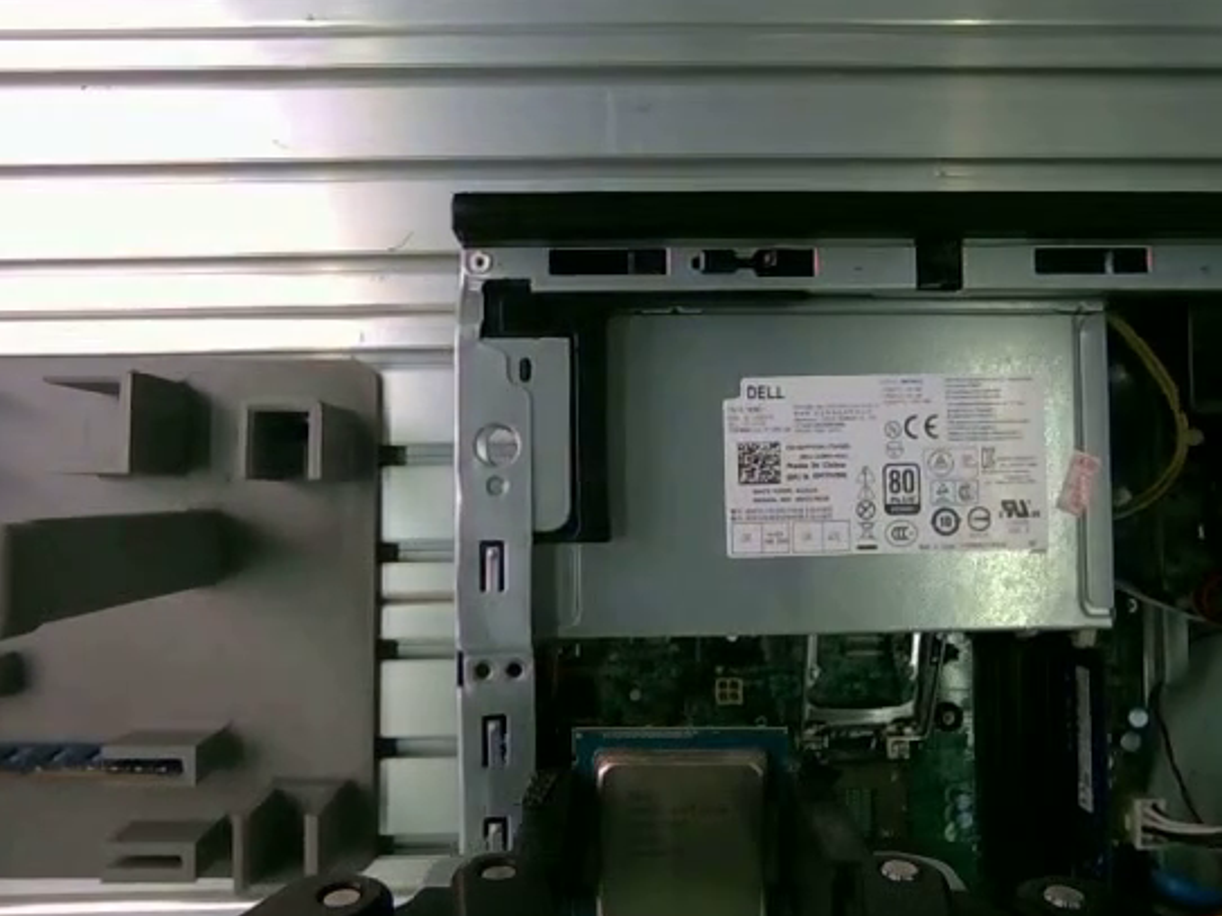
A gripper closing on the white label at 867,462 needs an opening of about 4.2 centimeters.
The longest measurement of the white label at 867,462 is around 7.7 centimeters.
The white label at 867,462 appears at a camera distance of 21.2 centimeters.
